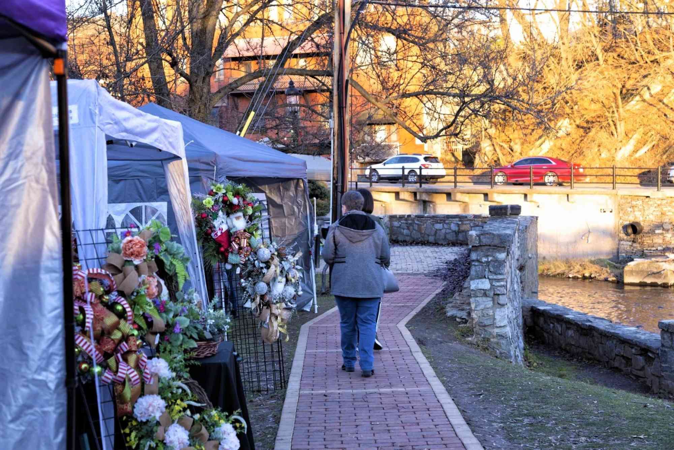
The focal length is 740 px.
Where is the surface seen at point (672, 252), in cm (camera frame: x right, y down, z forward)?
(1247, 103, 2756)

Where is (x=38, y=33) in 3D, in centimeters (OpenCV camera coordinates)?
(-105, -67, 260)

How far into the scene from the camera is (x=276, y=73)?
620 inches

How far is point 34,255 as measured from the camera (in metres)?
2.78

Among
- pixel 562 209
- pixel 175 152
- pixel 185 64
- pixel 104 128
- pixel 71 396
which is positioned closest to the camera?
pixel 71 396

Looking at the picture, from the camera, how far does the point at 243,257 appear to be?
23.5 feet

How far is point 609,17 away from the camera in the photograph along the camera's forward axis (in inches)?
1446

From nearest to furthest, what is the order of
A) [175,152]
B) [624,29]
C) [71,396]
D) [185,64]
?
1. [71,396]
2. [175,152]
3. [185,64]
4. [624,29]

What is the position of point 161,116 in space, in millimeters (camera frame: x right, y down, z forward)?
(-2225, -1382, 9414)

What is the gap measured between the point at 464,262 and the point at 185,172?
1026 centimetres

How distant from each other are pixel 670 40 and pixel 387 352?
33.9m

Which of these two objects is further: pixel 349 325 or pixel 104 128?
pixel 349 325

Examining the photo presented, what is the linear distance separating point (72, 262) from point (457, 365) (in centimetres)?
578

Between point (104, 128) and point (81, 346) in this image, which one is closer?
point (81, 346)

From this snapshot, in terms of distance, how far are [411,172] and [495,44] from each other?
627 inches

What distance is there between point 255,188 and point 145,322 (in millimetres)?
7968

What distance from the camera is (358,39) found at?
52.0 feet

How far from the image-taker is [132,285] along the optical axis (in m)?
3.53

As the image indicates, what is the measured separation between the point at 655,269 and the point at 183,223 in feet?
70.6

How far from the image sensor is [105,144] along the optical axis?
15.7ft

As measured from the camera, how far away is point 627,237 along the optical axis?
29.1 metres

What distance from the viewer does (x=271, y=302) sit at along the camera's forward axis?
7.28 metres

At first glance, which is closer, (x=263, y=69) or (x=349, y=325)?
(x=349, y=325)
